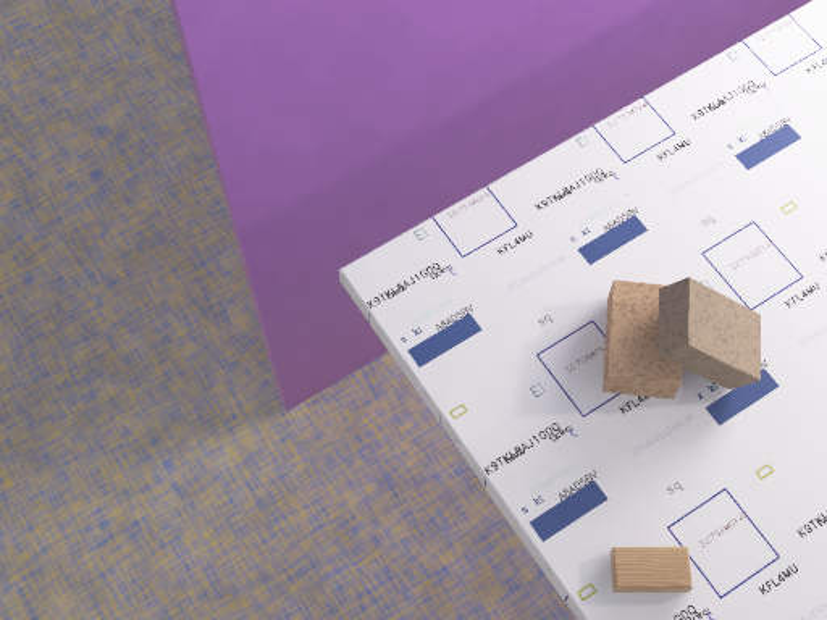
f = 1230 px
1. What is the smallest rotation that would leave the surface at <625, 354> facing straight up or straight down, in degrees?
roughly 0°
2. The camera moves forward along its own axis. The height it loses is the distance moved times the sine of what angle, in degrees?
roughly 64°
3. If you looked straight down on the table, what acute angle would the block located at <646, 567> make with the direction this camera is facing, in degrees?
roughly 90°
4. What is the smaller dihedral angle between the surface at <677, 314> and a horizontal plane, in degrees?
roughly 52°
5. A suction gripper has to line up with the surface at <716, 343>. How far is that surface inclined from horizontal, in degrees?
roughly 38°
